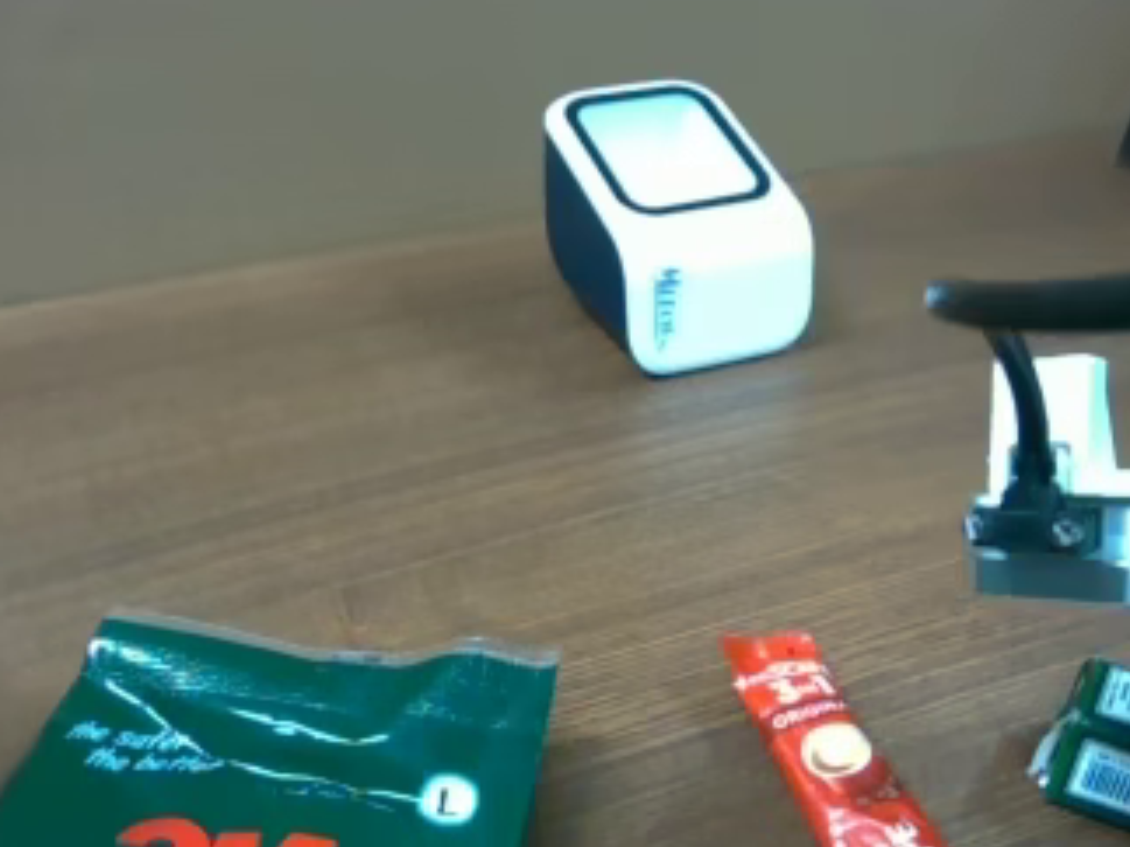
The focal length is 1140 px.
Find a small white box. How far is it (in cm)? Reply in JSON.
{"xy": [680, 229], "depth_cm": 46.1}
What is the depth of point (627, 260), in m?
0.46
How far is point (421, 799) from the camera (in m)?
0.28
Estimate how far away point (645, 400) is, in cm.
47.2
